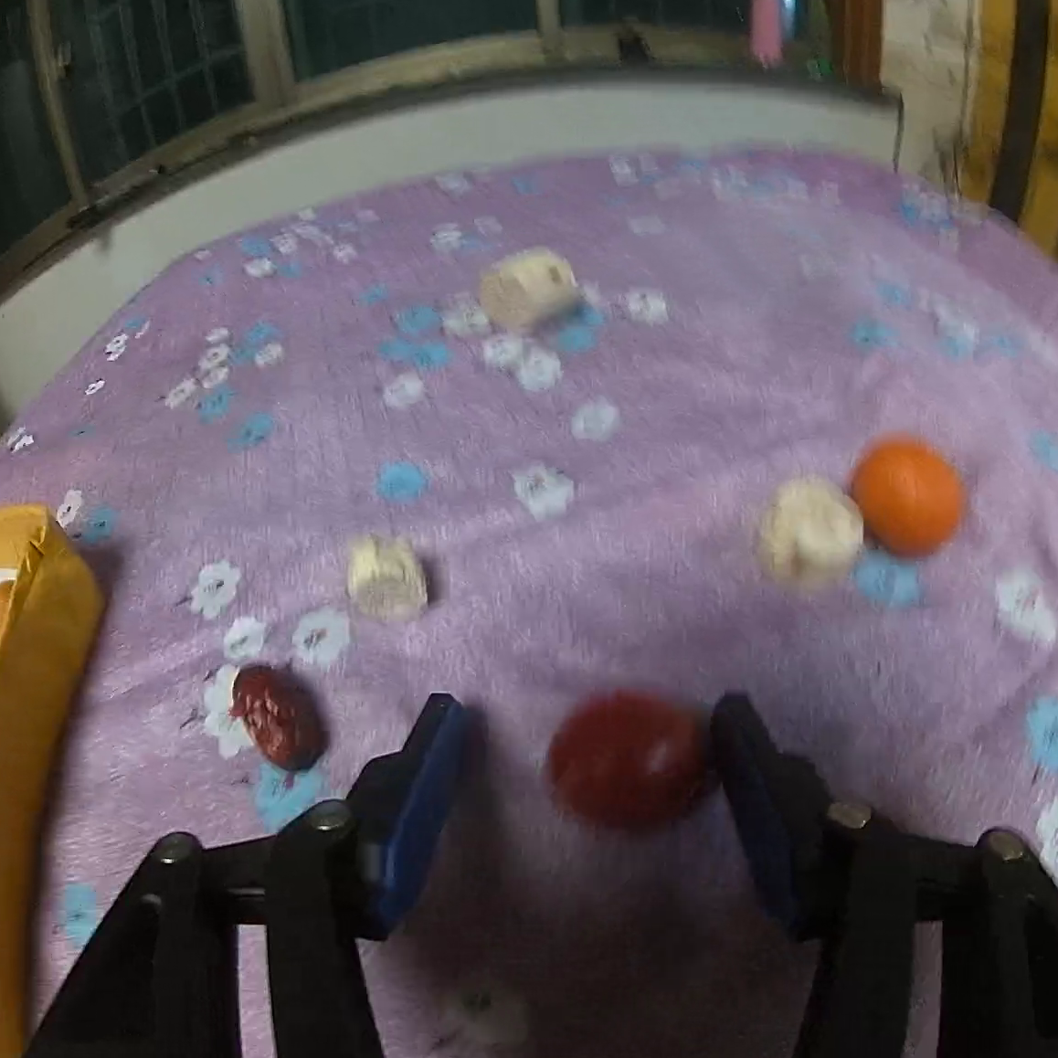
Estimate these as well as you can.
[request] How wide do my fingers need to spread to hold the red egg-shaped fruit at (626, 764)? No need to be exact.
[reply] 3 centimeters
